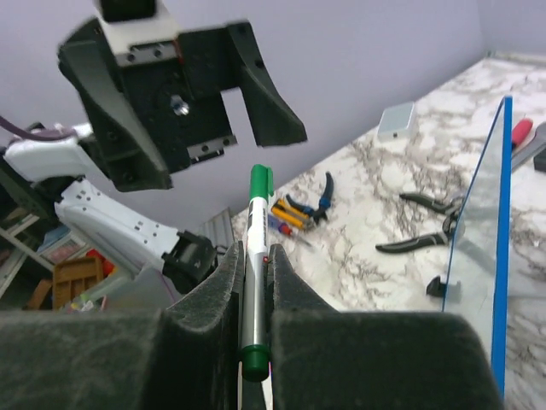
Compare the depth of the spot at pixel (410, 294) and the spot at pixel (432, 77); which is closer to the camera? the spot at pixel (410, 294)
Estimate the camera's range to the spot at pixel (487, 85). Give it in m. 0.680 meters
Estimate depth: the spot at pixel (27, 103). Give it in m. 0.650 meters
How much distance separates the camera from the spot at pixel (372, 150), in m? 0.723 meters
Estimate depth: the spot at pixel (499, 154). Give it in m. 0.265 meters
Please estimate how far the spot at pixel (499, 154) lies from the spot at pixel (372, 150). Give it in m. 0.466 meters
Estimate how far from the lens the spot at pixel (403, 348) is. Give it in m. 0.034 meters
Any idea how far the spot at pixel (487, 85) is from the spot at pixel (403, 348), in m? 0.816 meters
